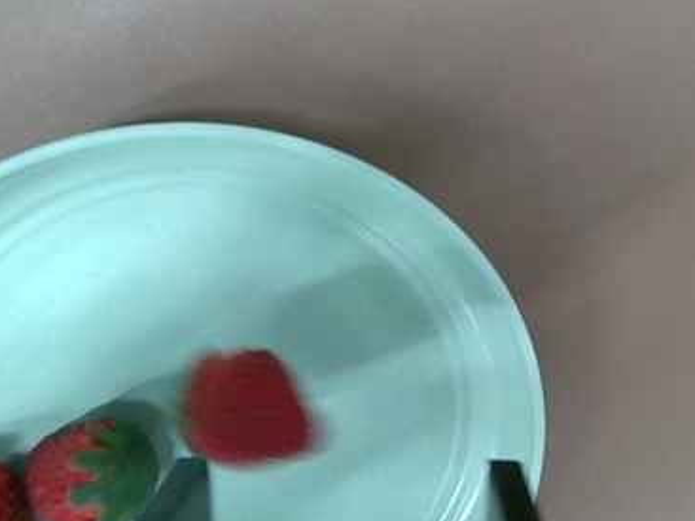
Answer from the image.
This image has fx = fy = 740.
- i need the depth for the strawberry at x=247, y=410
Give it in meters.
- 0.193 meters from the camera.
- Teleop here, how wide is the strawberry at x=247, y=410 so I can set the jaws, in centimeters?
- Somewhere near 3.3 centimeters.
